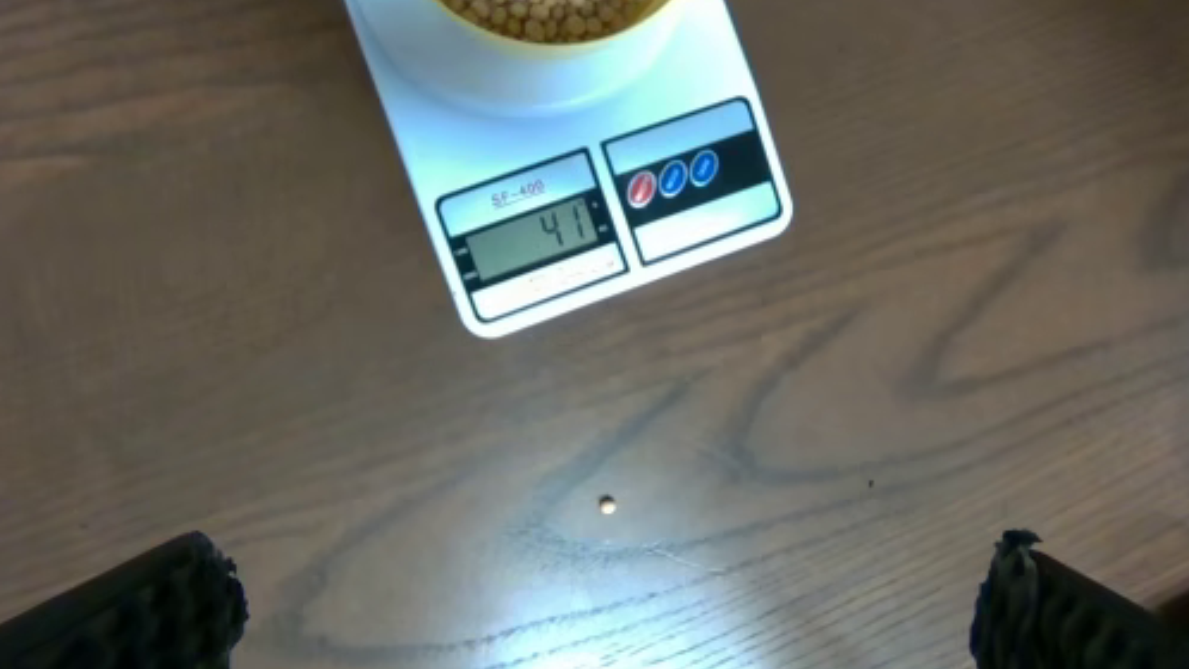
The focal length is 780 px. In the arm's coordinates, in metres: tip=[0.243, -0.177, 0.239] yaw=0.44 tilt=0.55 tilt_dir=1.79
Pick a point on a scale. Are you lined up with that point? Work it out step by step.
Scale: at (595, 173)
Spot straight below the gripper: (538, 437)
Error right in the image ≈ 0.022 m
Error up in the image ≈ 0.113 m
Image right, in the arm's axes = (cos(yaw), sin(yaw)) = (cos(0.44), sin(0.44)) = (0.905, 0.426)
Image up, in the arm's axes = (-sin(yaw), cos(yaw)) = (-0.426, 0.905)
Move = error right × image right + error up × image up = 0.022 × (0.905, 0.426) + 0.113 × (-0.426, 0.905) = (-0.028, 0.112) m
New position = tip + move = (0.243, -0.177) + (-0.028, 0.112) = (0.215, -0.065) m
Length of the move = √((-0.028)² + 0.112²) = 0.115 m
Lined up (within 0.02 m)? 0.115 ≥ 0.02, so no
